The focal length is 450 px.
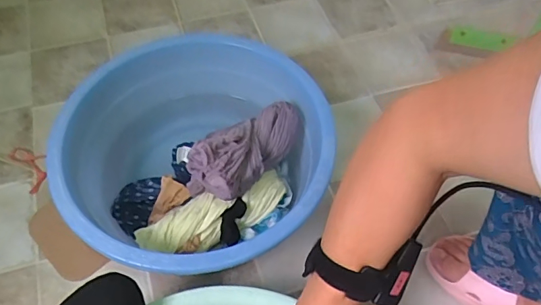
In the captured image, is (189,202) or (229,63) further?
(229,63)

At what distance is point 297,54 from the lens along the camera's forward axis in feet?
3.02

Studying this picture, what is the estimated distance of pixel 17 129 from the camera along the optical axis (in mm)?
789

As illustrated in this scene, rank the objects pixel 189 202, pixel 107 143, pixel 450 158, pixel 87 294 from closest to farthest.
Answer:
pixel 450 158 < pixel 87 294 < pixel 189 202 < pixel 107 143

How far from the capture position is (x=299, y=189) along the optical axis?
67.1 centimetres

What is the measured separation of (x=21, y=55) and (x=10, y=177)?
0.924ft

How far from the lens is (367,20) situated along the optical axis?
3.240ft

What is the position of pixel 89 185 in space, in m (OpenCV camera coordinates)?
(-0.248, 0.045, 0.620)

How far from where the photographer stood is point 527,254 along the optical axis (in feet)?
1.27

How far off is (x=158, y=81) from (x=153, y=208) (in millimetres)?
205

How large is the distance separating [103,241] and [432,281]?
1.505 ft

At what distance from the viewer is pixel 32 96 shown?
2.729ft

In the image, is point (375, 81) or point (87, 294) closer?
point (87, 294)

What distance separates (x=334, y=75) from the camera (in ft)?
2.93

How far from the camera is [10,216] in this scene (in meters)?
0.70

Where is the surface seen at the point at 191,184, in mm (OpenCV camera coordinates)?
(-104, 42, 593)

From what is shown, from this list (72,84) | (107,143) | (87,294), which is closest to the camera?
(87,294)

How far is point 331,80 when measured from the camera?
88.9 cm

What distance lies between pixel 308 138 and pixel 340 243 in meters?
0.30

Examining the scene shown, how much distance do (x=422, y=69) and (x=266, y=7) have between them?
35.4 centimetres

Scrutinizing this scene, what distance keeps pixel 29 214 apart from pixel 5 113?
8.72 inches

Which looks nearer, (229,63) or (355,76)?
(229,63)

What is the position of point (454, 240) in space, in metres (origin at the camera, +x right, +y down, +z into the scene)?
(0.269, 0.129, 0.662)
